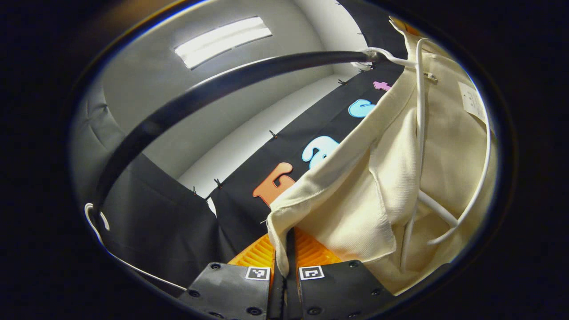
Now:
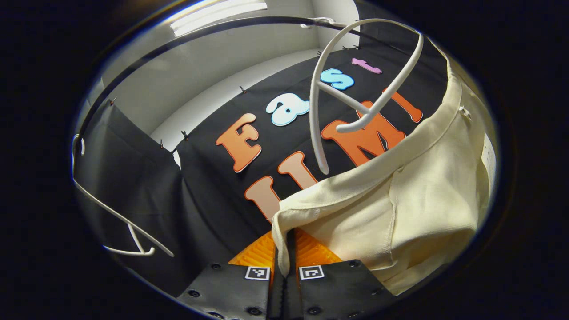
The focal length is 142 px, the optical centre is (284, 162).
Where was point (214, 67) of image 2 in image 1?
[238, 108]
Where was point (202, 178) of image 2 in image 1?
[241, 229]
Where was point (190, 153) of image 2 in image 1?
[225, 202]
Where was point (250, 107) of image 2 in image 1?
[284, 154]
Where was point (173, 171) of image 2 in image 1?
[209, 220]
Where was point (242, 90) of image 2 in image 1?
[272, 134]
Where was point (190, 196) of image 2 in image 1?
[229, 246]
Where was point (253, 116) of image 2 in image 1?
[289, 166]
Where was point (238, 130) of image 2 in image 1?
[275, 182]
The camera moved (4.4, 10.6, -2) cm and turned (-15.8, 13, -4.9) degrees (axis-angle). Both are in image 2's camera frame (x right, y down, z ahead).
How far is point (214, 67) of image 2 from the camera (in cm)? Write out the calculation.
Match in image 1: (238, 108)
Lens distortion: too large to triangulate
Depth by eye ≈ 135.0 cm
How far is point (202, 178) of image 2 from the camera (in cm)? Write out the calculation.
Match in image 1: (241, 229)
Lens distortion: too large to triangulate
Depth by eye ≈ 78.6 cm
